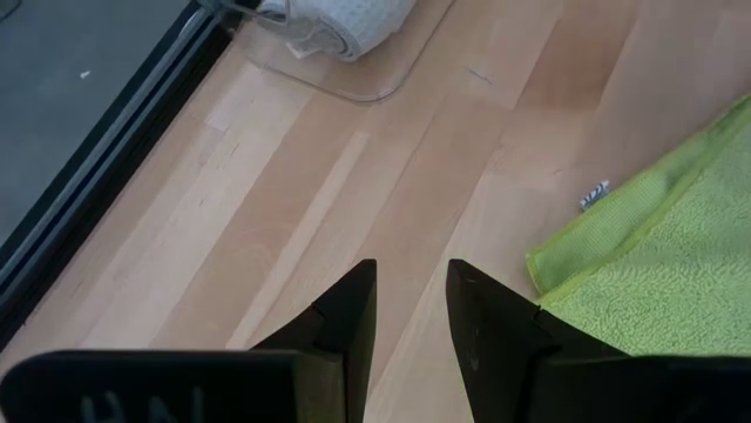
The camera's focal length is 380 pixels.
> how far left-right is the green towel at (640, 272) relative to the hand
right: 5.3 inches
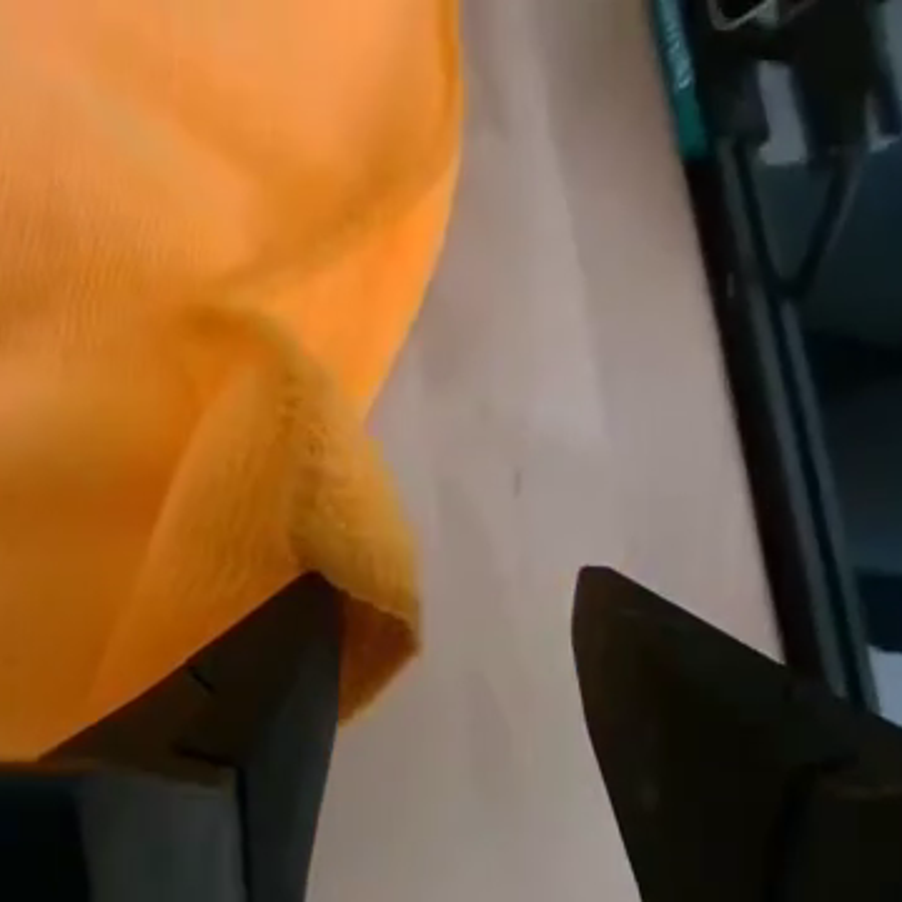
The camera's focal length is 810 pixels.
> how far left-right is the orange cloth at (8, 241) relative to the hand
left: 2.7 inches
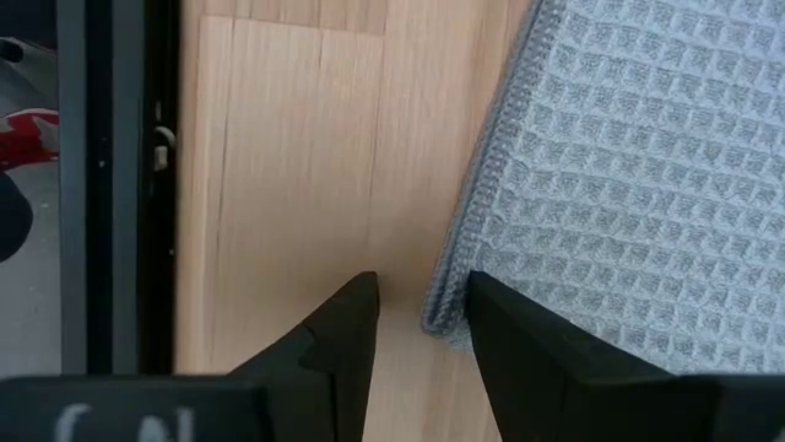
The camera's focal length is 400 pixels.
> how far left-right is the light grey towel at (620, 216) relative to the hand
right: 1.8 inches
